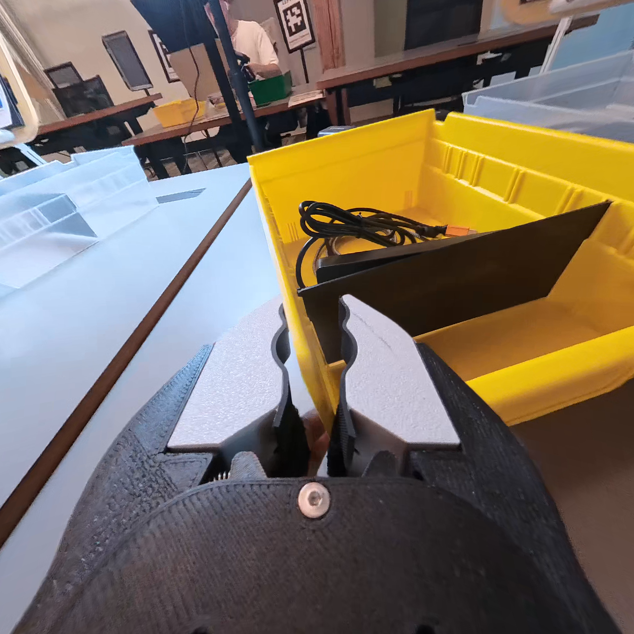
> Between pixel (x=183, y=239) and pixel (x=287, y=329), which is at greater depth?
pixel (x=183, y=239)
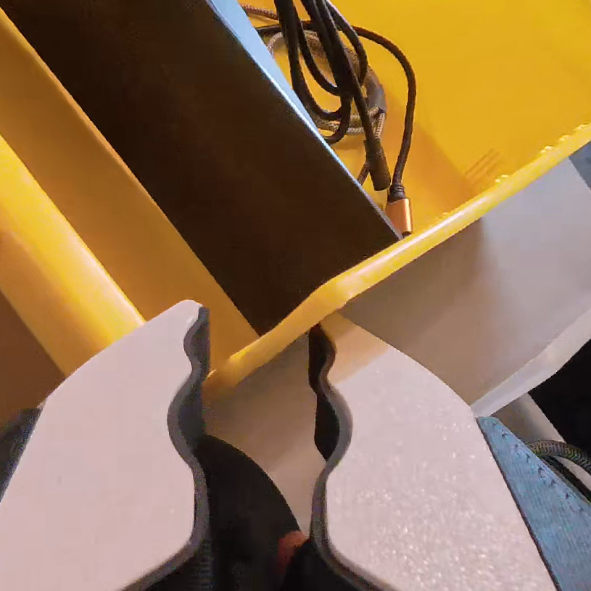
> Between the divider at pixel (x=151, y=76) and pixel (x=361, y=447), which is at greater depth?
divider at pixel (x=151, y=76)
